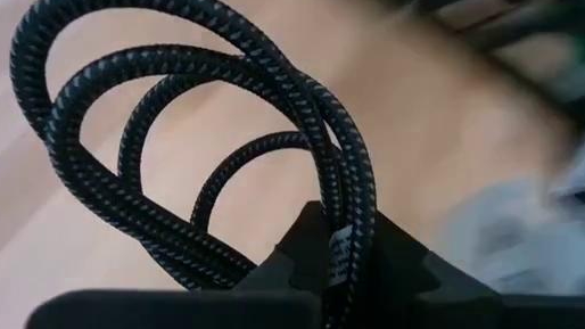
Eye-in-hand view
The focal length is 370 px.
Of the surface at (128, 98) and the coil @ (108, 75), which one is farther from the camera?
the surface at (128, 98)

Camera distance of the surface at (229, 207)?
12.0 inches

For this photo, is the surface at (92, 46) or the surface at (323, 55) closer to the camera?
the surface at (92, 46)

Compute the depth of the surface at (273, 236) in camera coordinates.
12.1 inches

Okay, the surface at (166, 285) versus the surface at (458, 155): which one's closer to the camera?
the surface at (166, 285)

